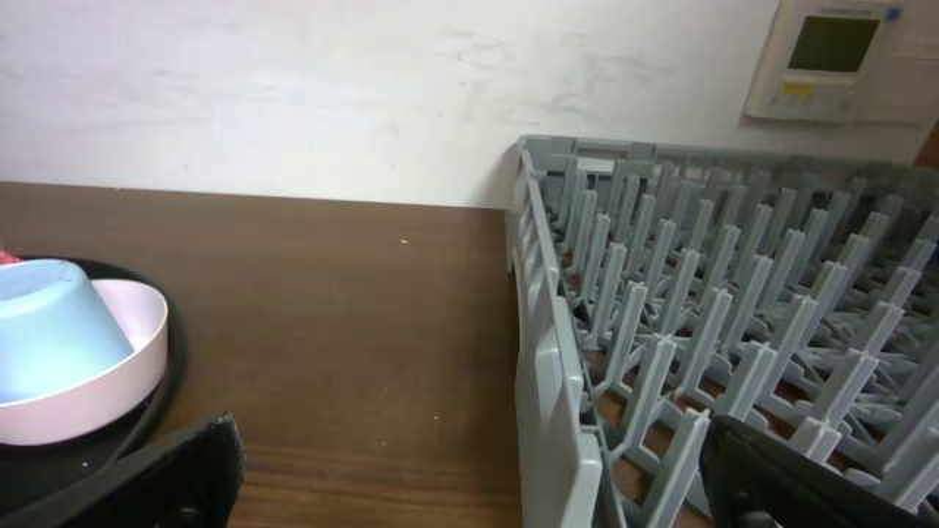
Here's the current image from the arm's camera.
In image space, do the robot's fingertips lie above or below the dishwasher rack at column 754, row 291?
below
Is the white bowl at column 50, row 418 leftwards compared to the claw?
yes
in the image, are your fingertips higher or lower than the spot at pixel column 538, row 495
higher
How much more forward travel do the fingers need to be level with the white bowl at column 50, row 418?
about 12.7 cm
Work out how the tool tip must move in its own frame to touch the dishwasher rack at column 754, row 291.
right 22.0 cm, down 10.0 cm and forward 25.1 cm
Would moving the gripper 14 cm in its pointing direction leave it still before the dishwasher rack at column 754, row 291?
yes
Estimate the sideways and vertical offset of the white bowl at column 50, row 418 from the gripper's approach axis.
left 22.9 cm and down 11.5 cm
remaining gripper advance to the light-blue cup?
about 14.9 cm
